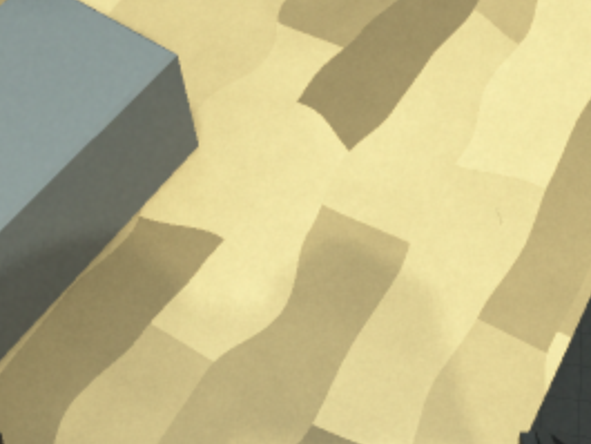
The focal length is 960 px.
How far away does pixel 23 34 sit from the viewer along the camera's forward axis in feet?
0.82

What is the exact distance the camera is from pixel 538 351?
24.3 centimetres

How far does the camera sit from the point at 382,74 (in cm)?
29.1

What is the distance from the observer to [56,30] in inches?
9.85

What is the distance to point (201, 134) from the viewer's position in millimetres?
283

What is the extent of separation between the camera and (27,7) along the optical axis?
0.26 meters

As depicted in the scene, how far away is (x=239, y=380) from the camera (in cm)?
24.3

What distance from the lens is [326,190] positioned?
271 millimetres

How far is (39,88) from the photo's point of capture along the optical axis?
240 mm
